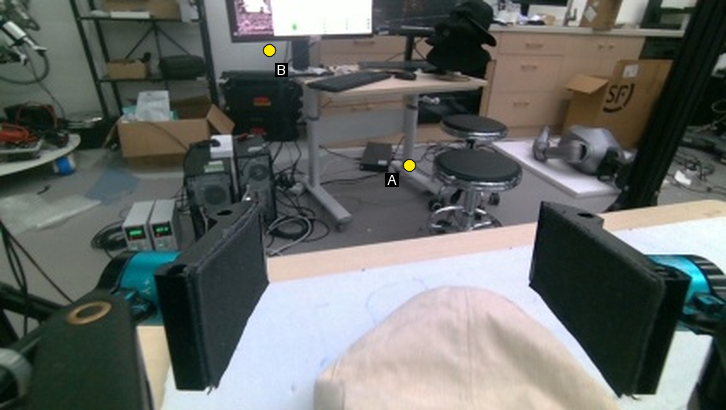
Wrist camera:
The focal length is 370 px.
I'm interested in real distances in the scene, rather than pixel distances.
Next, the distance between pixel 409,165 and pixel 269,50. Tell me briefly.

Roughly 148 cm in a straight line.

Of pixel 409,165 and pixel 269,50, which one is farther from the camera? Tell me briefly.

pixel 269,50

